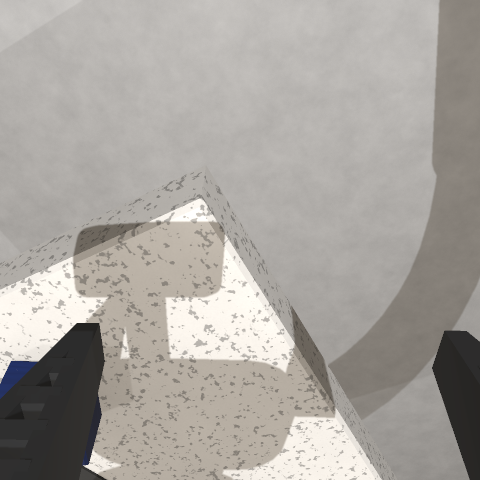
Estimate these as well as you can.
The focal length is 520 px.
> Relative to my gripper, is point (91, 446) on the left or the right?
left
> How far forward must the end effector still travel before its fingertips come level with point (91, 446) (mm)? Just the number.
63
